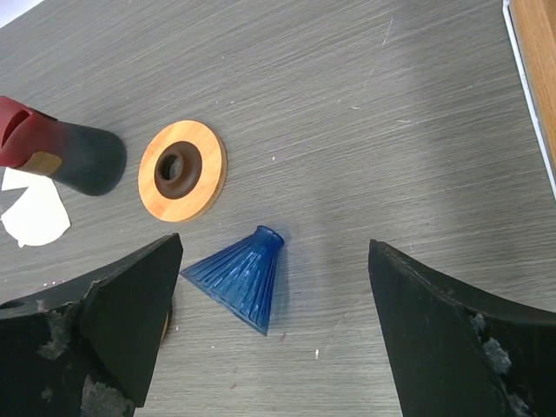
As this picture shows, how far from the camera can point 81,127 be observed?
1.344 feet

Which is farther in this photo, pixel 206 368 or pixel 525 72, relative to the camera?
pixel 206 368

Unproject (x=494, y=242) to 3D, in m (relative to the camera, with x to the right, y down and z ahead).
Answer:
(0.168, 0.027, 0.262)

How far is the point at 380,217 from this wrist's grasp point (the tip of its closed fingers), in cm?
17.8

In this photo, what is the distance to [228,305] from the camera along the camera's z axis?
0.870 feet

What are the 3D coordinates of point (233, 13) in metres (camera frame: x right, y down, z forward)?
(-0.056, -0.237, 0.412)

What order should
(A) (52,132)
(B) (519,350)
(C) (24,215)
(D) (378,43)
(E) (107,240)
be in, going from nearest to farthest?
(B) (519,350), (D) (378,43), (A) (52,132), (E) (107,240), (C) (24,215)

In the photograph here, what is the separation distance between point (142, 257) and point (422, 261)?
237 mm

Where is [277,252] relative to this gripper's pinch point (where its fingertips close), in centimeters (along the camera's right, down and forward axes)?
(0.1, 2.3, 17.0)

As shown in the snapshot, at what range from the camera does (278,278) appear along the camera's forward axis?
330 mm

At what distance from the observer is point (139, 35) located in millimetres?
475

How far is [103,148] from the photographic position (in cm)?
41.8

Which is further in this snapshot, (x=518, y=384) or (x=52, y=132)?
(x=52, y=132)

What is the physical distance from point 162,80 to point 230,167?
170 millimetres

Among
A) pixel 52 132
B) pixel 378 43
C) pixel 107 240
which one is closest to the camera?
pixel 378 43

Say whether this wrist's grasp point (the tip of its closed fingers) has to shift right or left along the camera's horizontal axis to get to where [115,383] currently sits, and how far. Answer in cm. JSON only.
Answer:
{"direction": "left", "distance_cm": 4.2}

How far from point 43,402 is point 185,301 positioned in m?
0.311

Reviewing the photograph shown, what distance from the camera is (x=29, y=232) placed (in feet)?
1.643

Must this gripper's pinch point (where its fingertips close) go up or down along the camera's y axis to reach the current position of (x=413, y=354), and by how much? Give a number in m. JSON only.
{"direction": "down", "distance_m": 0.026}

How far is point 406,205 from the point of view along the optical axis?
0.294 metres

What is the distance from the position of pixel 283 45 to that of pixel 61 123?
266 mm

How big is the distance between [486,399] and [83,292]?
94 mm

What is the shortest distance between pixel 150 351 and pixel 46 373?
0.181 feet

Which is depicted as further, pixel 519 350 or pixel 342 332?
pixel 342 332

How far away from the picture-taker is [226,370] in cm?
33.6

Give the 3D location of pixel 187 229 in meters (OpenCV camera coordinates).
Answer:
(-0.104, 0.024, 0.384)

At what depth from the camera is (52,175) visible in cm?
38.5
